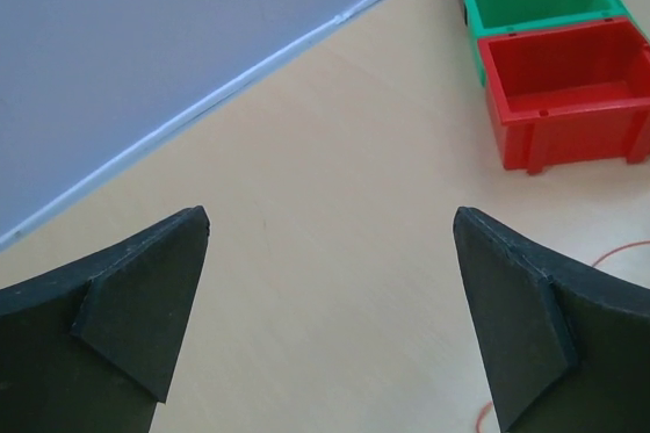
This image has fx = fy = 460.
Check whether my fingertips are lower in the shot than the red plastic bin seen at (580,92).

yes

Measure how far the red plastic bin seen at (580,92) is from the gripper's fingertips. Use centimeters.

42.6 cm

